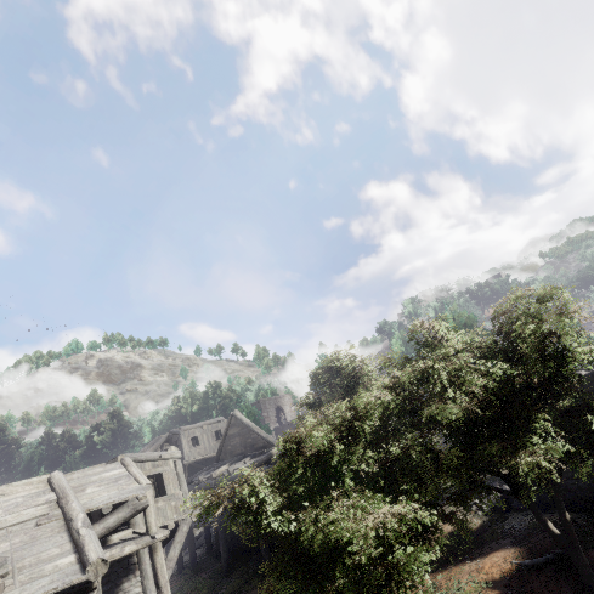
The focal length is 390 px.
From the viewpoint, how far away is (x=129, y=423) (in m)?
70.9

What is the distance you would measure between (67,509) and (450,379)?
12.6 metres

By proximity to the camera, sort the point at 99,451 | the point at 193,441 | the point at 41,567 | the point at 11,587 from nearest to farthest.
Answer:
the point at 11,587 → the point at 41,567 → the point at 193,441 → the point at 99,451

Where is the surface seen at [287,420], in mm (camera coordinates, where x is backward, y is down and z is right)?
(-59526, 19456, -1318)

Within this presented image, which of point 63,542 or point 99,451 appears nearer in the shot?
point 63,542

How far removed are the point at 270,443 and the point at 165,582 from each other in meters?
11.1

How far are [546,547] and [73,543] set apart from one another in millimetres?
15048

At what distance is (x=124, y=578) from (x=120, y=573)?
0.77 ft

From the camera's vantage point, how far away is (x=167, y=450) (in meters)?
18.0

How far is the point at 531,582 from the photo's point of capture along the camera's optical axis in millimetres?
11351

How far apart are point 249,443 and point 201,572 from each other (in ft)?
29.5

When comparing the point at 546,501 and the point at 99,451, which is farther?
the point at 99,451

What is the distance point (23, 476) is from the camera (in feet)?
255

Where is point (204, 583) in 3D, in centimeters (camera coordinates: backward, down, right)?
(-2208, 1660, -524)

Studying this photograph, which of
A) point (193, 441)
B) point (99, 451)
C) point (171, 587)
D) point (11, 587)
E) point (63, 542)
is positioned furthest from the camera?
point (99, 451)

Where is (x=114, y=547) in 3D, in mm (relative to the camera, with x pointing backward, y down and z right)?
(-13680, 8869, -6357)

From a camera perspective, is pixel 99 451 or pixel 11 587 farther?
pixel 99 451

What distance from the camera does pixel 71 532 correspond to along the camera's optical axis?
1174 cm

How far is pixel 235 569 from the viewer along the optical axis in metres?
23.1

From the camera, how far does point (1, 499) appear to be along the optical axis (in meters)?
13.6

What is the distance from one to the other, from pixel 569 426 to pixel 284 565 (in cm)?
853

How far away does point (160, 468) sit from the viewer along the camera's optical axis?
17.2m

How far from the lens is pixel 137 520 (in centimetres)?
1576
